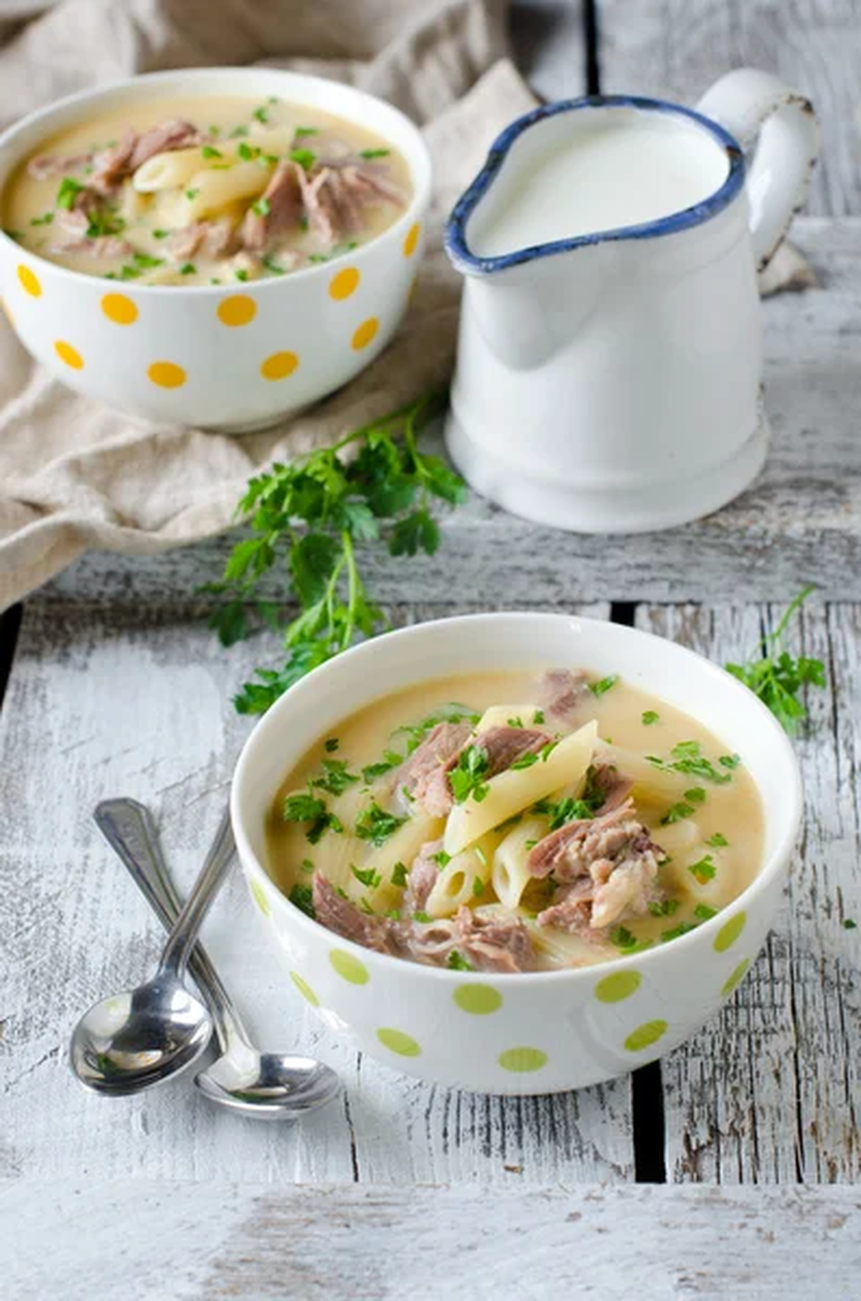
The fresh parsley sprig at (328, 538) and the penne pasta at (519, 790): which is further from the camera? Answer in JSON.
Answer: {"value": "fresh parsley sprig"}
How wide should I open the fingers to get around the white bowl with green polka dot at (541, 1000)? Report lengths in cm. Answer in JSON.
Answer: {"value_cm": 12.7}
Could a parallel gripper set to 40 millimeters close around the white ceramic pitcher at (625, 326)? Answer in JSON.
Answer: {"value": false}
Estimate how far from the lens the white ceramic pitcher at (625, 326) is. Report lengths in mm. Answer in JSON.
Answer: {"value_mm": 801}
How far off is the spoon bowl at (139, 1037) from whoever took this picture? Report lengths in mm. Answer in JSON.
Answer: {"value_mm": 705}
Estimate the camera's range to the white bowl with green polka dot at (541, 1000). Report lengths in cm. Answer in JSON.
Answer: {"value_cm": 63.2}
